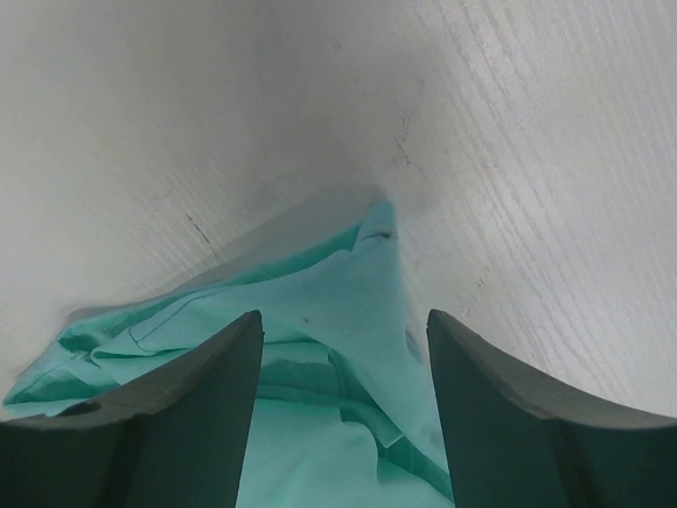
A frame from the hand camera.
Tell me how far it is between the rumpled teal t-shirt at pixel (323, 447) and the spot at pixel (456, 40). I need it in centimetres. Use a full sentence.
The direct distance between the rumpled teal t-shirt at pixel (323, 447) and the spot at pixel (456, 40) works out to 16.5 cm.
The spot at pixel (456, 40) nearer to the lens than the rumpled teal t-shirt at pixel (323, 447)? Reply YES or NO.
YES.
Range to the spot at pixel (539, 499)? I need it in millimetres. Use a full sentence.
In camera coordinates, the spot at pixel (539, 499) has a depth of 63 mm.
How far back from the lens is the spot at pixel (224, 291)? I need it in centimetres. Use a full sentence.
The depth of the spot at pixel (224, 291) is 18.4 cm.
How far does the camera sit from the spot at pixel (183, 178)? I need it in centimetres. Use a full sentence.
The spot at pixel (183, 178) sits 17.5 cm from the camera.
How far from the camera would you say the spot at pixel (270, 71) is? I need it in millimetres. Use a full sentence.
Along the camera's viewing axis, the spot at pixel (270, 71) is 154 mm out.
